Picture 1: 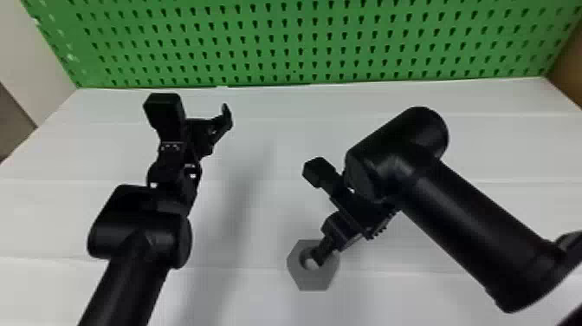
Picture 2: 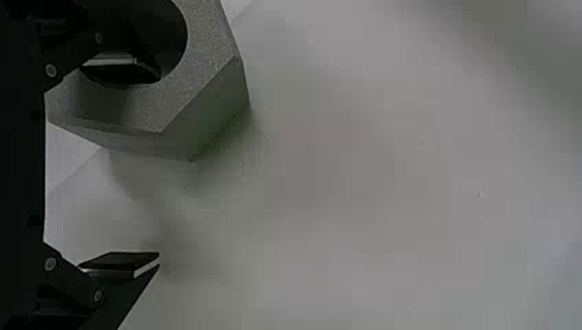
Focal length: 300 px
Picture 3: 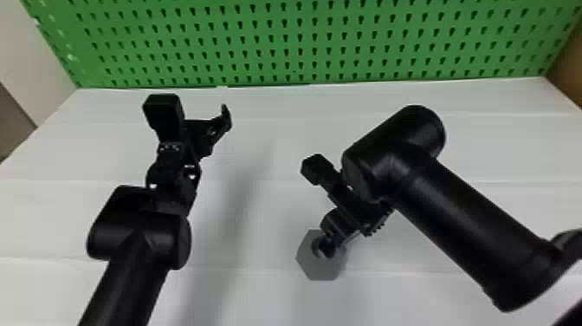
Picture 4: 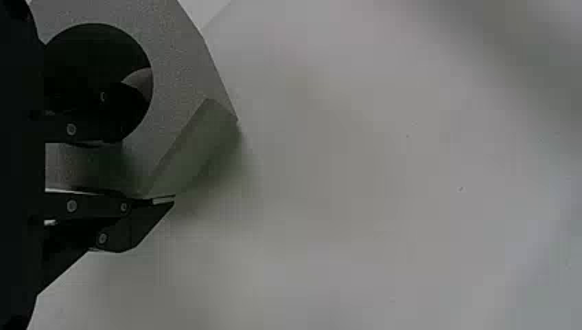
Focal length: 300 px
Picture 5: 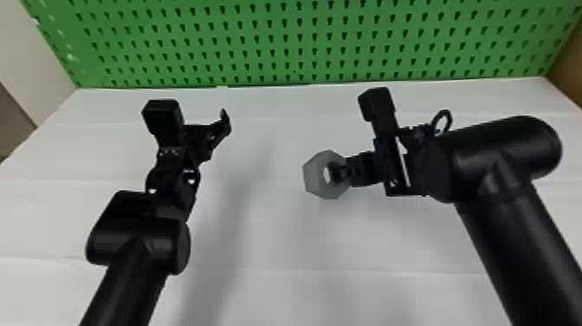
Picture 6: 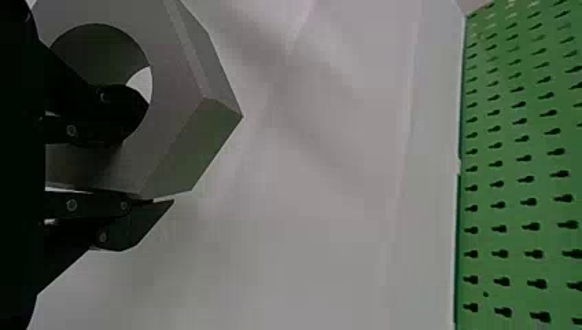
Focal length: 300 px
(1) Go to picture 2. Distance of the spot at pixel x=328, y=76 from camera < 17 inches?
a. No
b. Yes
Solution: b. Yes
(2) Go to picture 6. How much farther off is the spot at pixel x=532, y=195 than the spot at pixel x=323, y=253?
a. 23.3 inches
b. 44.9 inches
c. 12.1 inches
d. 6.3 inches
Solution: d. 6.3 inches
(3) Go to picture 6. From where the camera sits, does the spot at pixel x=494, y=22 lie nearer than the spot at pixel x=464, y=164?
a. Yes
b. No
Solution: b. No
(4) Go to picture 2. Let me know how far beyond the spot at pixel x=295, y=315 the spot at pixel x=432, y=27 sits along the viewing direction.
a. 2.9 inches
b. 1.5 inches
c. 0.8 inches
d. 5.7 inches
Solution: b. 1.5 inches
